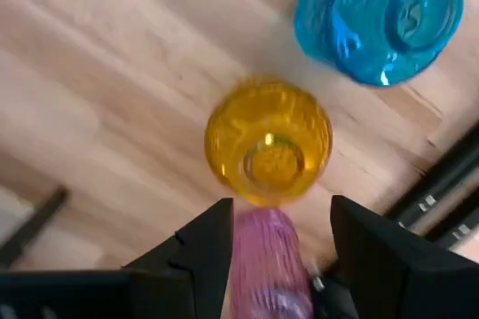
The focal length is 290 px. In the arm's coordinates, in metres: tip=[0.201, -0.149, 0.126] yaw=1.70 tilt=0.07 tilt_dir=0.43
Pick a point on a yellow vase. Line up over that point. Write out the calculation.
Yellow vase: at (269, 136)
Spot straight below the gripper: (275, 166)
Error right in the image ≈ -0.003 m
Error up in the image ≈ 0.016 m
Image right, in the arm's axes = (cos(yaw), sin(yaw)) = (cos(1.70), sin(1.70)) = (-0.129, 0.992)
Image up, in the arm's axes = (-sin(yaw), cos(yaw)) = (-0.992, -0.129)
Move = error right * image right + error up * image up = -0.003 * (-0.129, 0.992) + 0.016 * (-0.992, -0.129) = (-0.015, -0.005) m
Goal = tip + move = (0.201, -0.149) + (-0.015, -0.005) = (0.186, -0.154) m
Distance to move = sqrt((-0.015)^2 + (-0.005)^2) = 0.016 m
Lined up already (within 0.02 m)? 0.016 < 0.02, so yes
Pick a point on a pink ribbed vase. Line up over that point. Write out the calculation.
Pink ribbed vase: at (269, 274)
Spot straight below the gripper: (275, 166)
Error right in the image ≈ 0.001 m
Error up in the image ≈ -0.100 m
Image right, in the arm's axes = (cos(yaw), sin(yaw)) = (cos(1.70), sin(1.70)) = (-0.129, 0.992)
Image up, in the arm's axes = (-sin(yaw), cos(yaw)) = (-0.992, -0.129)
Move = error right * image right + error up * image up = 0.001 * (-0.129, 0.992) + (-0.100) * (-0.992, -0.129) = (0.099, 0.014) m
Goal = tip + move = (0.201, -0.149) + (0.099, 0.014) = (0.300, -0.135) m
Distance to move = sqrt(0.099^2 + 0.014^2) = 0.100 m
Lined up already (within 0.02 m)? 0.100 >= 0.02, so no
